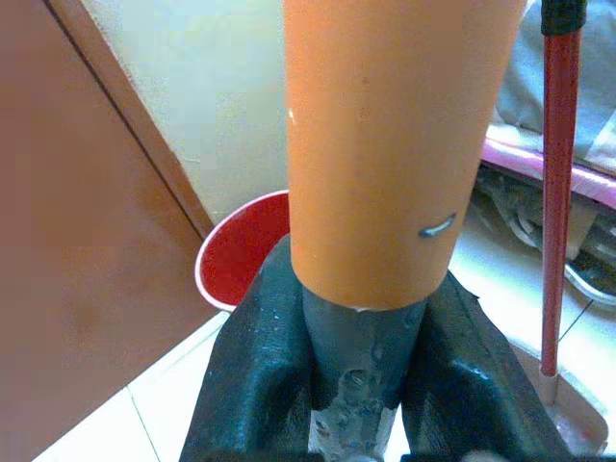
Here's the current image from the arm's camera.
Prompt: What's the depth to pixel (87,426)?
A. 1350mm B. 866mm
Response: B

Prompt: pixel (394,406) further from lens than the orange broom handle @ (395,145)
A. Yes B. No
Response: A

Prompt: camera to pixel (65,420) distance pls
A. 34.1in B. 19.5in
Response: A

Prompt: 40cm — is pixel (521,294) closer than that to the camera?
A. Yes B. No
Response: B

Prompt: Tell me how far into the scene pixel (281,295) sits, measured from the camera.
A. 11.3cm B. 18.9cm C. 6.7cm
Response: C

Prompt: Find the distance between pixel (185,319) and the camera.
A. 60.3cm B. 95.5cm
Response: B

